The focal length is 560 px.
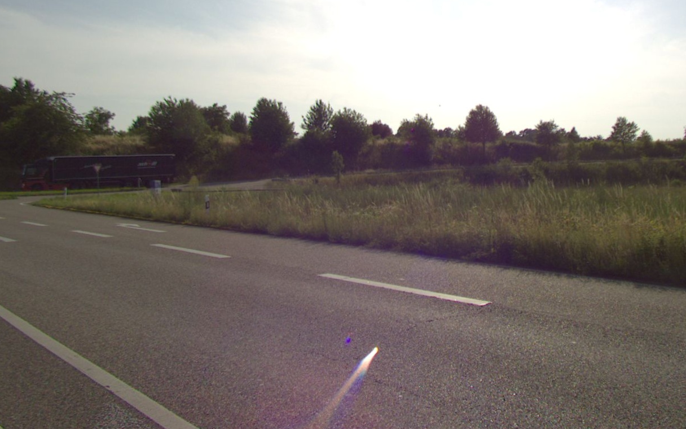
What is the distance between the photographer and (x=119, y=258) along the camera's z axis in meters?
11.2

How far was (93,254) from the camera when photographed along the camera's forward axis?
12092mm

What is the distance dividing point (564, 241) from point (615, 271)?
1.06 metres

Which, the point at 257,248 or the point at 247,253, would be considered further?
the point at 257,248

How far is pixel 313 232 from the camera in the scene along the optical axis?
14815 mm

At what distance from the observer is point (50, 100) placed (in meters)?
74.3

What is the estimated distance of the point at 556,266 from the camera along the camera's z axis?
9286 mm

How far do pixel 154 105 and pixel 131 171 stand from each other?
47.1ft

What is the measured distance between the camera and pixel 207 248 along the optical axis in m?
13.0

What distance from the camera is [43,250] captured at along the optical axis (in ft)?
42.8

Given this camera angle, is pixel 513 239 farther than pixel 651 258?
Yes

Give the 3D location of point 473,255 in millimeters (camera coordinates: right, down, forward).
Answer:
(2533, 770, 10740)

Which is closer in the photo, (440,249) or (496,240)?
(496,240)

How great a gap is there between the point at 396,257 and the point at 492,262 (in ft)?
6.37

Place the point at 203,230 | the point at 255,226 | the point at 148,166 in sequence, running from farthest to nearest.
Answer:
the point at 148,166
the point at 203,230
the point at 255,226

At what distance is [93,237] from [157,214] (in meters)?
6.85

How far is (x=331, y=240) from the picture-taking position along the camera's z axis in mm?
14059

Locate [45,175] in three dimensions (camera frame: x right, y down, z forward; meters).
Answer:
(-32.99, -4.31, 65.88)

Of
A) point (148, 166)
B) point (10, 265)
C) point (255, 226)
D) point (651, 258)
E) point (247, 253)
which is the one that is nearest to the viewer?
point (651, 258)

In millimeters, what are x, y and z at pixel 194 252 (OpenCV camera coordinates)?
(-3017, 747, 11969)

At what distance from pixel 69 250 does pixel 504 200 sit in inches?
402

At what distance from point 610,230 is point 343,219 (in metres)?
6.88

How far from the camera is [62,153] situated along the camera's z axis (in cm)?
7467
